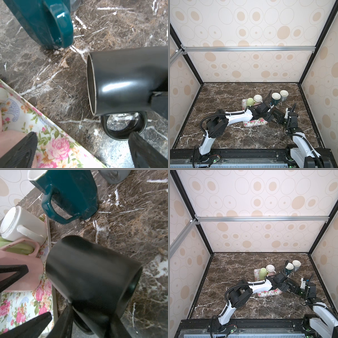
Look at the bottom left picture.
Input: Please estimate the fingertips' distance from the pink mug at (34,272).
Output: 167 mm
